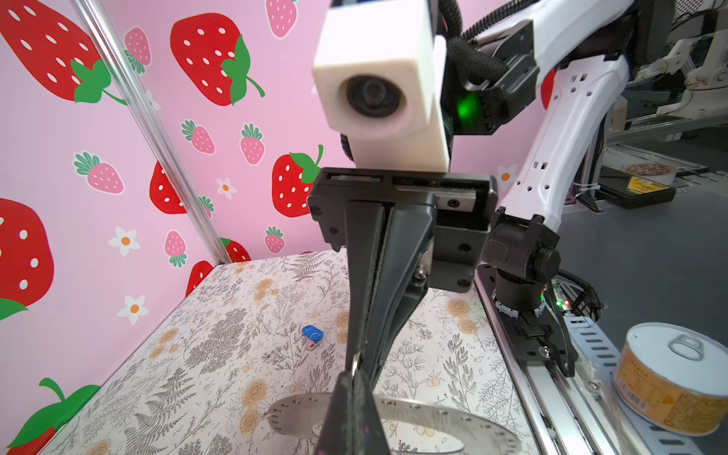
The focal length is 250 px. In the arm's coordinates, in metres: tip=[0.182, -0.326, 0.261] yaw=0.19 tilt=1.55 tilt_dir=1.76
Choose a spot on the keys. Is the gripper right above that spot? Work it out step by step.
Keys: at (312, 334)
Spot straight below the gripper: below the image
Offset right in the image ≈ -0.138 m
Offset up in the image ≈ 0.274 m
Image right, in the arm's axes = (cos(yaw), sin(yaw)) = (cos(0.19), sin(0.19)) = (0.982, 0.189)
Image up, in the arm's axes = (-sin(yaw), cos(yaw)) = (-0.189, 0.982)
Move = offset right × image right + offset up × image up = -0.138 × (0.982, 0.189) + 0.274 × (-0.189, 0.982) = (-0.187, 0.243) m
New position = tip + move = (0.182, -0.326) + (-0.187, 0.243) = (-0.005, -0.083) m
Length of the move = √((-0.187)² + 0.243²) = 0.307 m
Lined up (within 0.02 m)? 0.307 ≥ 0.02, so no
